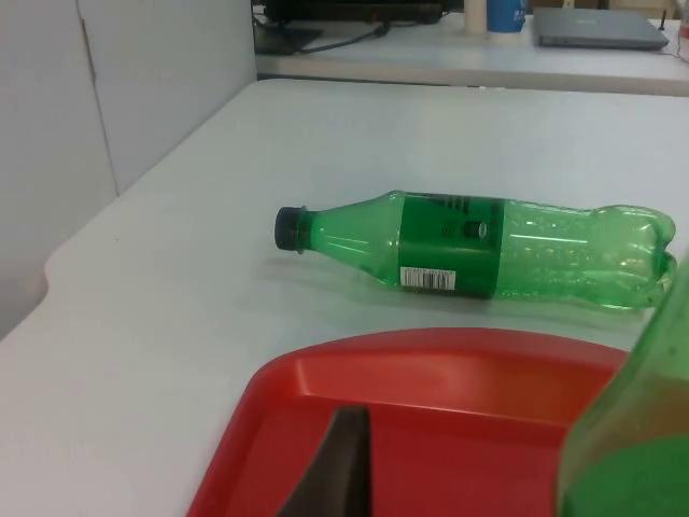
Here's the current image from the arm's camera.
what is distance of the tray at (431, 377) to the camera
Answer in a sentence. The depth of the tray at (431, 377) is 13 inches.
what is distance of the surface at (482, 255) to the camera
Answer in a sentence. The depth of the surface at (482, 255) is 15 inches.
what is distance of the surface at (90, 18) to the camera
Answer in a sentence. The depth of the surface at (90, 18) is 19 inches.
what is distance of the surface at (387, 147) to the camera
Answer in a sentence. The depth of the surface at (387, 147) is 25 inches.
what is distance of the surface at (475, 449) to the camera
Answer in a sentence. The depth of the surface at (475, 449) is 12 inches.
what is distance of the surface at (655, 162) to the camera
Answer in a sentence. The depth of the surface at (655, 162) is 23 inches.
